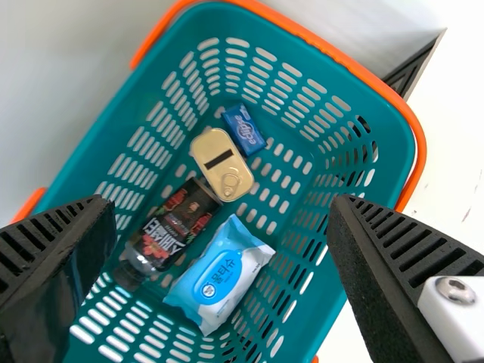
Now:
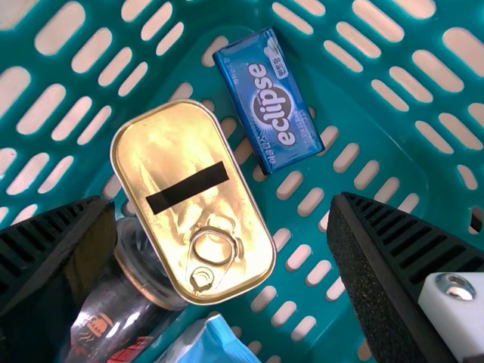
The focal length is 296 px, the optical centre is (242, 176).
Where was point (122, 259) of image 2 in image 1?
[198, 183]
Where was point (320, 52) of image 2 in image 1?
[261, 109]
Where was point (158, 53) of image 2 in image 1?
[200, 114]
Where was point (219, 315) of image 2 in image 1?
[234, 214]
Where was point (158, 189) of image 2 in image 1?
[207, 161]
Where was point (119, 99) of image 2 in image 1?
[187, 132]
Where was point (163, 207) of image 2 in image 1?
[210, 167]
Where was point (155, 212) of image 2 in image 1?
[207, 169]
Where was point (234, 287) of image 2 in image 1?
[239, 194]
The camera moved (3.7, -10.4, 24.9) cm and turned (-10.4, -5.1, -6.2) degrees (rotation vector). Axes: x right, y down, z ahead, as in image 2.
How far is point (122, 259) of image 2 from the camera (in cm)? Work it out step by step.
In image 1: (198, 183)
Lens distortion: small
With the camera's turn undone = (198, 183) rotated by (10.4, 5.1, 6.2) degrees = (227, 126)
Parallax in y = 126 - 259 = -133 px
Pixels from centre = 126 - 176 = -50 px
Depth = (focal length * move down - pixels from centre * move ahead) / parallax = (296 * (-10.4) - (-50) * 24.9) / (-133) = (-3078.4 - (-1245)) / (-133) = -1833.4 / (-133) = 13.8 cm
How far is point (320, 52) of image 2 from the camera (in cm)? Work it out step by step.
In image 1: (261, 109)
Lens distortion: small
With the camera's turn undone = (261, 109) rotated by (10.4, 5.1, 6.2) degrees = (300, 53)
Parallax in x = 300 - 320 = -20 px
Pixels from centre = 300 - 242 = 58 px
Depth = (focal length * move right - pixels from centre * move ahead) / parallax = (296 * 3.7 - 58 * 24.9) / (-20) = (1095.2 - 1444.2) / (-20) = -349 / (-20) = 17.4 cm
